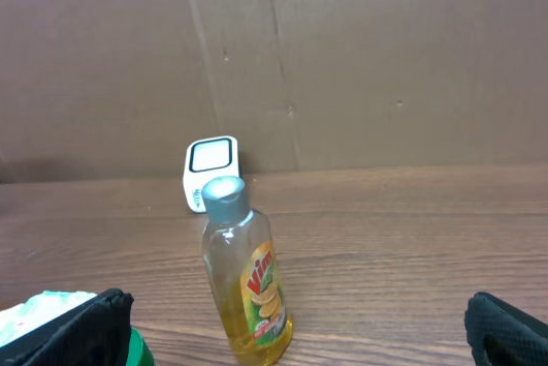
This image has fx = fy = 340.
the bottle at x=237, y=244 lateral offset from jaws (cm; use signs: + is right): -5.0
the bottle distance along gripper axis (cm): 12.8
